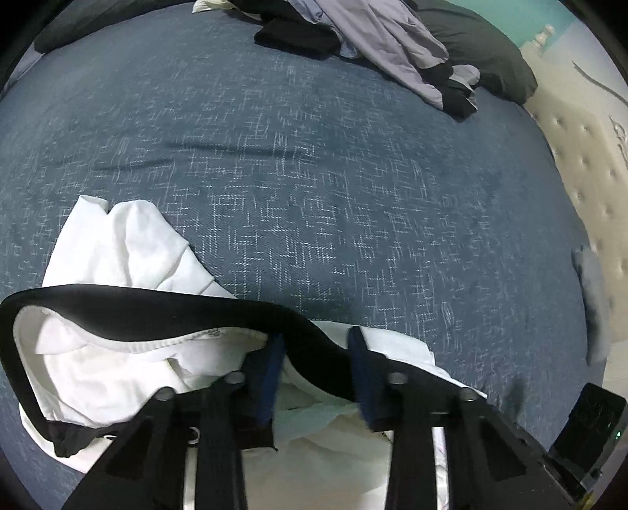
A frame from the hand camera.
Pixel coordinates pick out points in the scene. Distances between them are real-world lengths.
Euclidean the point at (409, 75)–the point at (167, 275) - 0.45 m
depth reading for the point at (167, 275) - 0.12 m
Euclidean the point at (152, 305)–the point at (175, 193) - 0.09 m
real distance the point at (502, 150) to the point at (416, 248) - 0.43 m
